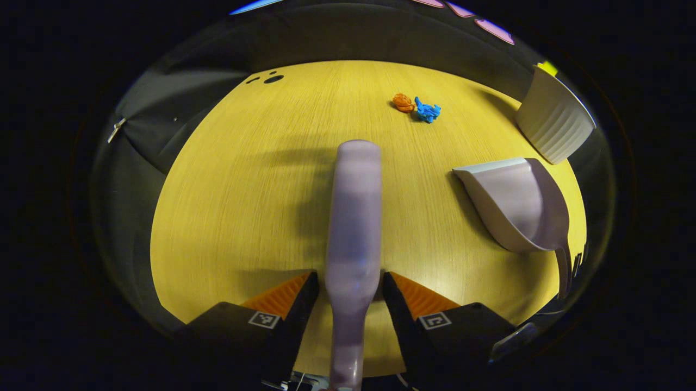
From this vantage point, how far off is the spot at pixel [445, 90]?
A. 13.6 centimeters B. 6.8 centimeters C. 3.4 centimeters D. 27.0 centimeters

D. 27.0 centimeters

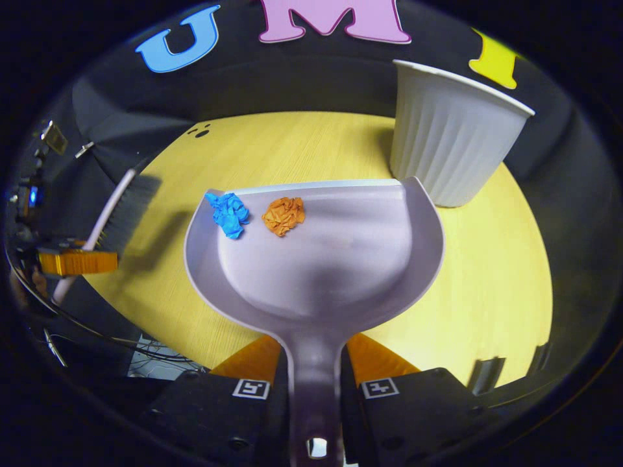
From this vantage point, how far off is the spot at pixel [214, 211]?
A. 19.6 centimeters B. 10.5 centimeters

A. 19.6 centimeters

